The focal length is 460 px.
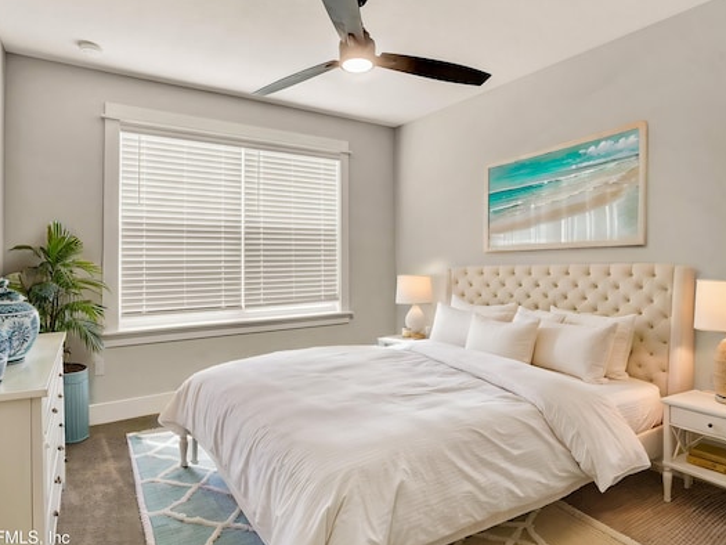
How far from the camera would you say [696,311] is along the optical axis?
96.1 inches

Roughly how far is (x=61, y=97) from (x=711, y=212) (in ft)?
14.8

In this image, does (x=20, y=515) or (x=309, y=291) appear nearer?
(x=20, y=515)

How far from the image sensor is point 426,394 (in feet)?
7.52

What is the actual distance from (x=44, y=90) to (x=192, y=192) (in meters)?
1.27

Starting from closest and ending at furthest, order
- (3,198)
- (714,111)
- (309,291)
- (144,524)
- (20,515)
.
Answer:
(20,515)
(144,524)
(714,111)
(3,198)
(309,291)

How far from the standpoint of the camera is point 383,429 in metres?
1.81

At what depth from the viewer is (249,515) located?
1.89m

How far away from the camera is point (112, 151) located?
11.9ft

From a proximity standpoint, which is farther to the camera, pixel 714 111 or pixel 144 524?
pixel 714 111

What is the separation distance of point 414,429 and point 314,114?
12.1 ft

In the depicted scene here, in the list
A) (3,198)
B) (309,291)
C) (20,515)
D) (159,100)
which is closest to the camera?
(20,515)

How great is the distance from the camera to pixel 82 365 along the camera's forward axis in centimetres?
340

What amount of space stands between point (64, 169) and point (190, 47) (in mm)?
1360

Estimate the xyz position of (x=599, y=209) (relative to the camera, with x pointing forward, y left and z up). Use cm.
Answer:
(322, -166, 44)

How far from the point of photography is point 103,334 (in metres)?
3.58

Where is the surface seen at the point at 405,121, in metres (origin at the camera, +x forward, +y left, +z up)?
(4.97, -0.47, 1.66)

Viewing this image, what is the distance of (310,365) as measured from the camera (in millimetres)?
2781

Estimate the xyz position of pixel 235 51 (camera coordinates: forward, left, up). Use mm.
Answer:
(3275, 921, 1596)

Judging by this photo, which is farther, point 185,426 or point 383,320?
point 383,320

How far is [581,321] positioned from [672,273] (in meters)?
0.60

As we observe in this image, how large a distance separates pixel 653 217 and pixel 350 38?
7.23 ft

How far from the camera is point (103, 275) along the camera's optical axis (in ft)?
11.8
